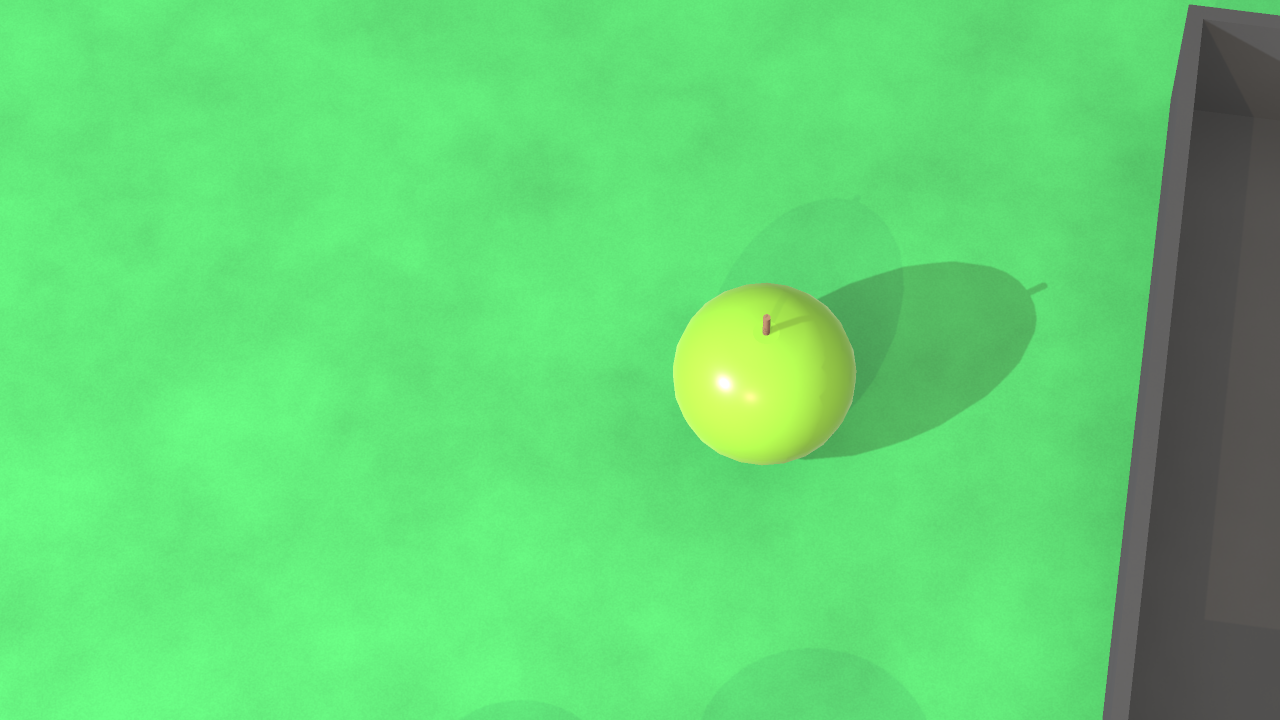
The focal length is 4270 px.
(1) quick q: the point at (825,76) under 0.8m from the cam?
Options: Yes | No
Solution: No
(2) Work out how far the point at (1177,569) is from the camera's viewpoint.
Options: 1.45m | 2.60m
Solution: 1.45m
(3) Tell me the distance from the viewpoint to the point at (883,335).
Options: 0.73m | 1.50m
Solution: 1.50m
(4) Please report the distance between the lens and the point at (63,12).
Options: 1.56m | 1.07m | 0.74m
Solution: 1.56m
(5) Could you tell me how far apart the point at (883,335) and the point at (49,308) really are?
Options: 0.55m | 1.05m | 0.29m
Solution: 0.29m
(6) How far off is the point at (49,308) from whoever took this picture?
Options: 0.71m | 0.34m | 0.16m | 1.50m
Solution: 1.50m
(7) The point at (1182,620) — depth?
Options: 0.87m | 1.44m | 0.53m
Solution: 1.44m
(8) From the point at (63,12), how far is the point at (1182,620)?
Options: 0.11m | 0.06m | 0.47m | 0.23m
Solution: 0.47m
